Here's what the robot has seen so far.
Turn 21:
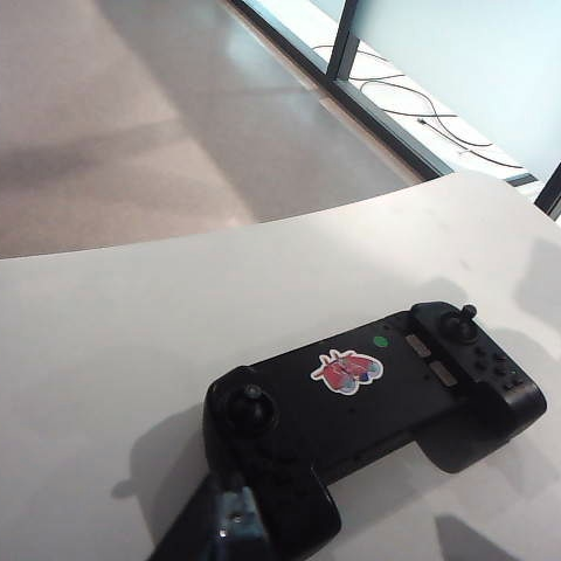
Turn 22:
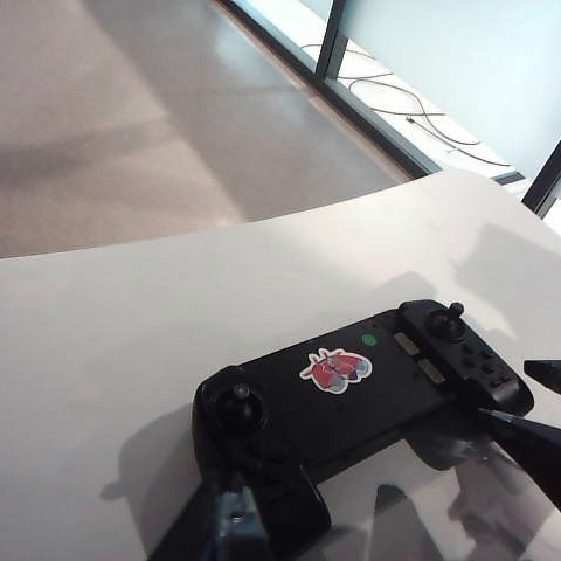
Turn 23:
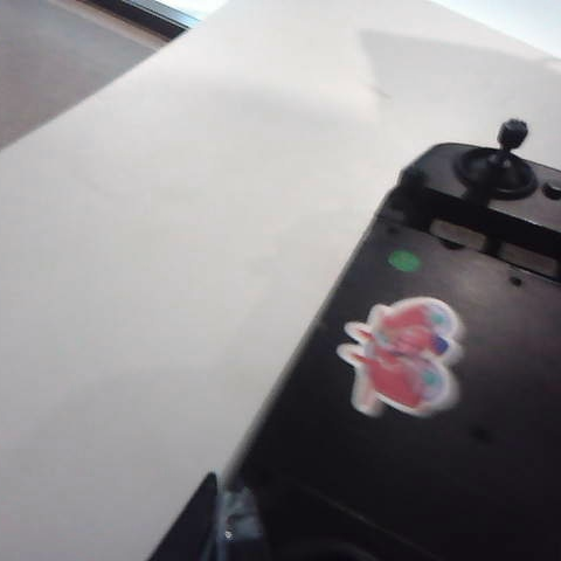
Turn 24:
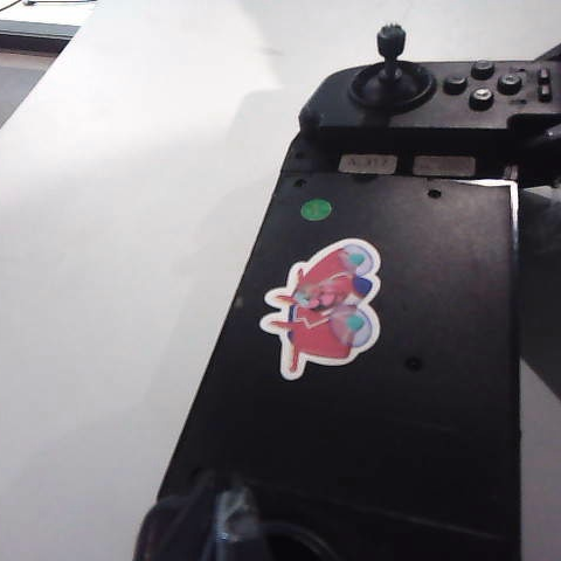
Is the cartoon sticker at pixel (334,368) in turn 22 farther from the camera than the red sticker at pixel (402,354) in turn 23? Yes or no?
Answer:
Yes.
